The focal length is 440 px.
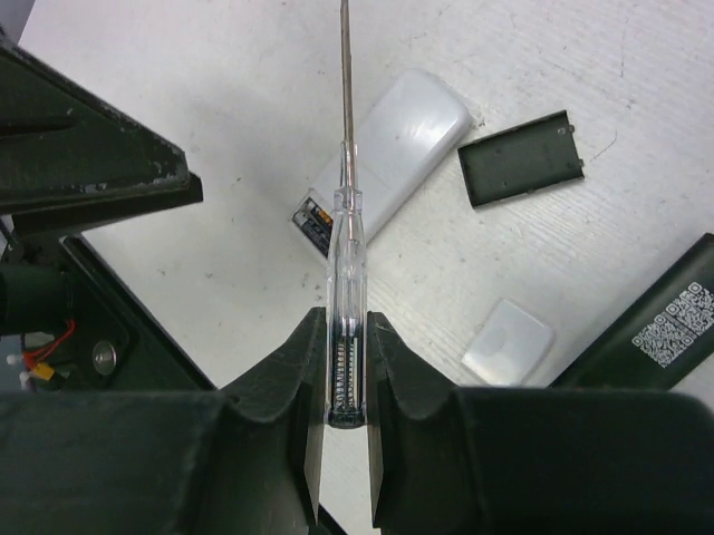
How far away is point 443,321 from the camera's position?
27.0 cm

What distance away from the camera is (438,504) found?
43mm

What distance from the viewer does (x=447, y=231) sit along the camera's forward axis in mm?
270

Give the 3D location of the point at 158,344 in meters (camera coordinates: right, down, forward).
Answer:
(-0.165, 0.067, 0.368)

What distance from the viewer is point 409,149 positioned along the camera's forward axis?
10.35 inches

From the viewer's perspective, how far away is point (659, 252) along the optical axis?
0.735 ft

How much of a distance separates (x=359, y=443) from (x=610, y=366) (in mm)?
159

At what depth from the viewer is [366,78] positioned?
29.4 cm

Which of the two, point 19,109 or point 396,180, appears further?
point 396,180

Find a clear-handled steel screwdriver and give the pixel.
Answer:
[346,223]

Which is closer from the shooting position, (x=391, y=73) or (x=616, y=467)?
(x=616, y=467)

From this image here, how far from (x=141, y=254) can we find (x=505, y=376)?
0.311 meters

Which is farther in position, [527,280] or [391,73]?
[391,73]

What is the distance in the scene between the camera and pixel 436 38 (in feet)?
0.902

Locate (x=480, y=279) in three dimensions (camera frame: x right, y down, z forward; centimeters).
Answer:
(7.5, 0.8, 26.2)

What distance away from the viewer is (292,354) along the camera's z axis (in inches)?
3.96

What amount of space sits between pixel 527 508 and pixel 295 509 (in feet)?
0.174

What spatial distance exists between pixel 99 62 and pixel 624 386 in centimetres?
48.9
